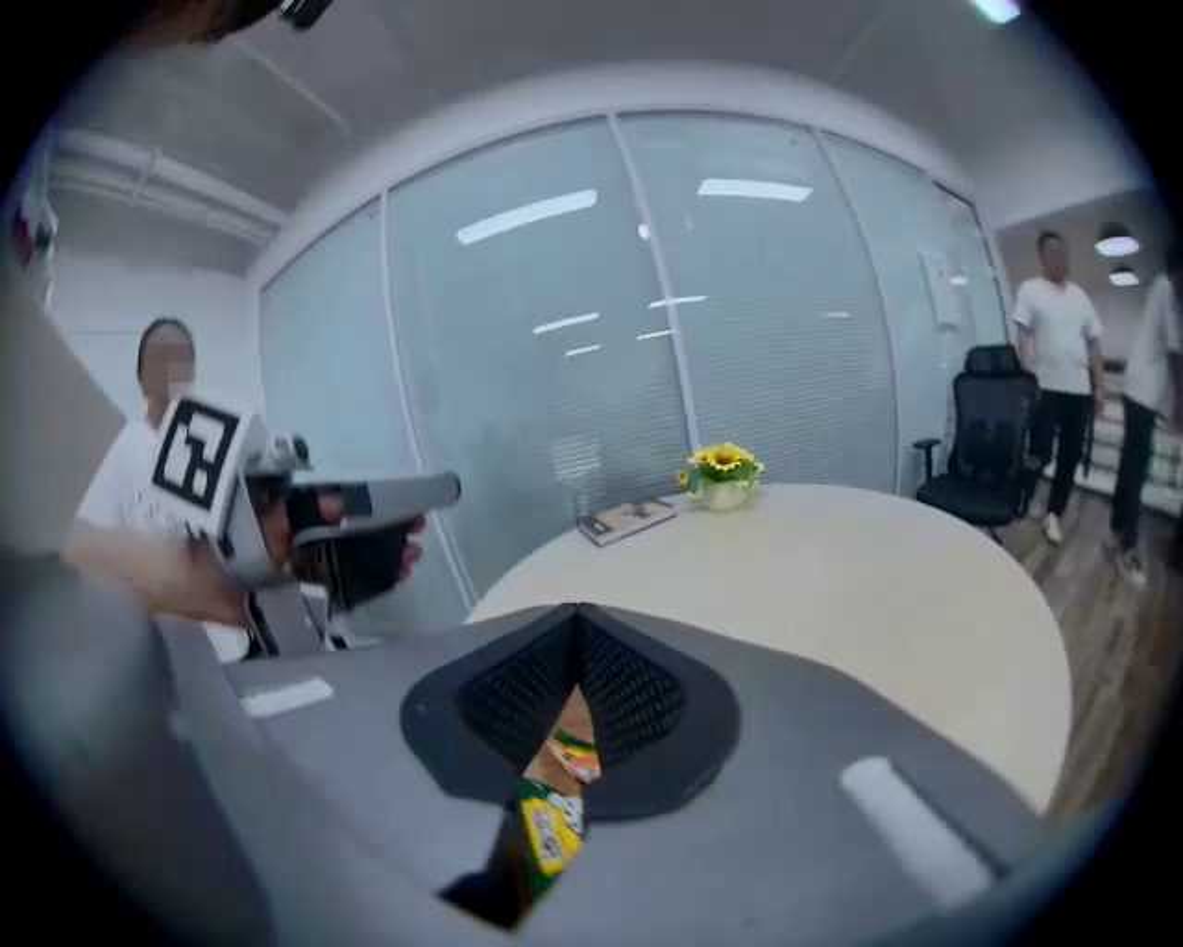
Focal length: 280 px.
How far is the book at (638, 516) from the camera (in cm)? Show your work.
True size ≈ 25.2 cm
Edges: (583, 534), (671, 507)
Size in pixels = sqrt((671 - 583)^2 + (534 - 507)^2) = 92 px
Distance from the camera = focal length * true size / size in pixels = 280 * 25.2 / 92 = 76.7 cm
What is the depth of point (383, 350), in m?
0.99
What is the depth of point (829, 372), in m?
0.88
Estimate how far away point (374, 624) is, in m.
1.26
